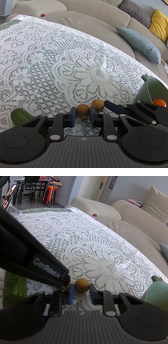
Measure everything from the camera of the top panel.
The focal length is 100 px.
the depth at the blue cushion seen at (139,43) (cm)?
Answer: I'd say 61 cm.
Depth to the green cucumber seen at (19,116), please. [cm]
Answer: Around 11 cm.
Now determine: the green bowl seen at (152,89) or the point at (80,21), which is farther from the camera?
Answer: The point at (80,21) is the farther one.
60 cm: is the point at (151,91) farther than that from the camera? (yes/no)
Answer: No
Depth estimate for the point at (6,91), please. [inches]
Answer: 6 in, roughly.
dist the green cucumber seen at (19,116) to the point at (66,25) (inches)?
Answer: 21 in or so.
